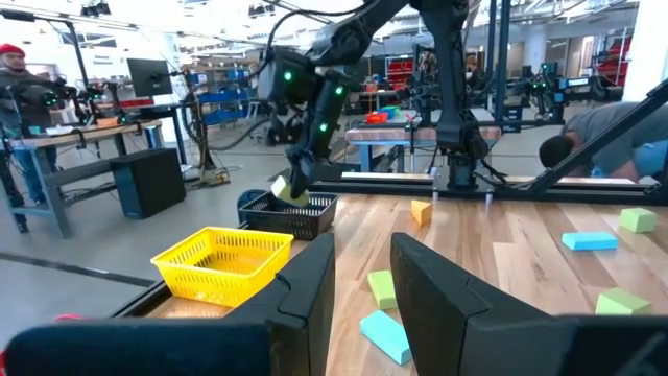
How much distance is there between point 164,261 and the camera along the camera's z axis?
1.406 ft

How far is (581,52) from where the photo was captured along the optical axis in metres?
3.52

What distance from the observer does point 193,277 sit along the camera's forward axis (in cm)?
40.8

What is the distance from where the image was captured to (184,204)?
11.729ft

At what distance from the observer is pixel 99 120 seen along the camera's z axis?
3.51 meters

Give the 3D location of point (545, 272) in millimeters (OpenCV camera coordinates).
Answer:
(277, 107, 443)

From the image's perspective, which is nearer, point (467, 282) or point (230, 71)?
point (467, 282)

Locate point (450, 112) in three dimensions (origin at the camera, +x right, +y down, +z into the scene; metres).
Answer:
(0.222, -0.153, 0.655)

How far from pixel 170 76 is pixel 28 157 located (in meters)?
1.77

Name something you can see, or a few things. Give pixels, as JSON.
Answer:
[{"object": "bin", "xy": [290, 213]}]

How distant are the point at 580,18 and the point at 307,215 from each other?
13.979 ft

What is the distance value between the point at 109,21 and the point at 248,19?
1.73m

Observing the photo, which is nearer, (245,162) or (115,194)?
(115,194)

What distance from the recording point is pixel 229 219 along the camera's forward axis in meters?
3.10

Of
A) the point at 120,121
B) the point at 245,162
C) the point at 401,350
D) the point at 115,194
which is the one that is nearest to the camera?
the point at 401,350

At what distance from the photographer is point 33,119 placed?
2882 mm

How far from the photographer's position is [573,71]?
11.760 ft

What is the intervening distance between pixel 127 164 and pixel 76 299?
1553 millimetres
